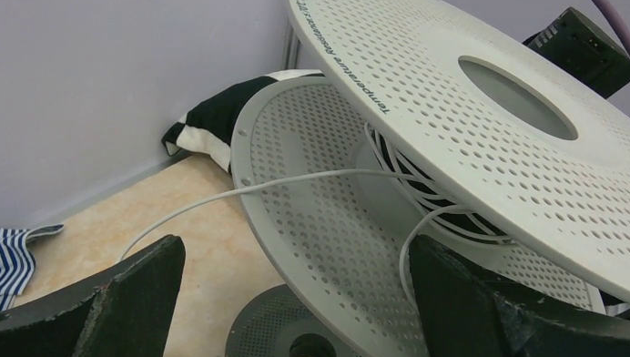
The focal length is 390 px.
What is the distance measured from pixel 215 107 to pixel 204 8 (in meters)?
0.18

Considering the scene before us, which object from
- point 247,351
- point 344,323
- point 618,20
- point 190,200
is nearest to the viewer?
point 344,323

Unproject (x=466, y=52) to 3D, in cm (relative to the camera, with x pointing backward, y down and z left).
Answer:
(-16.9, -5.3, -6.3)

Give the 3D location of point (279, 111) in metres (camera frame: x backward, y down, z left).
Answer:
(-0.185, -0.031, 0.017)

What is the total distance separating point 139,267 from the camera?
0.10m

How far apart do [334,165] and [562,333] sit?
12.0 centimetres

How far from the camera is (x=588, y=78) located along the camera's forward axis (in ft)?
1.02

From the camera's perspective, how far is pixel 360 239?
0.15 m

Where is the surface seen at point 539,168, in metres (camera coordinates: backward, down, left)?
(-0.108, -0.002, -0.060)

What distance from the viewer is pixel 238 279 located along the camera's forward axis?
1.902ft

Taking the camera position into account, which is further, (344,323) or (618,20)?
(618,20)

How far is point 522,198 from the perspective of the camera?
93 millimetres

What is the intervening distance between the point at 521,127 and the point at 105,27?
2.009 feet

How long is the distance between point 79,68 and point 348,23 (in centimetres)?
57.2

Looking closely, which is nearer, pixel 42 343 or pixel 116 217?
pixel 42 343

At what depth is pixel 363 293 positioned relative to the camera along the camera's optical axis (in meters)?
0.14

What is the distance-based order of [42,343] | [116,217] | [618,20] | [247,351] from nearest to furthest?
1. [42,343]
2. [618,20]
3. [247,351]
4. [116,217]

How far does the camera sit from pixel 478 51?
177mm

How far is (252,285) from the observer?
57.5 centimetres

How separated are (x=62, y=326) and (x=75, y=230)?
24.45 inches

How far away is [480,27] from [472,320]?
0.17 m

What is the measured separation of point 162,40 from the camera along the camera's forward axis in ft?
2.16
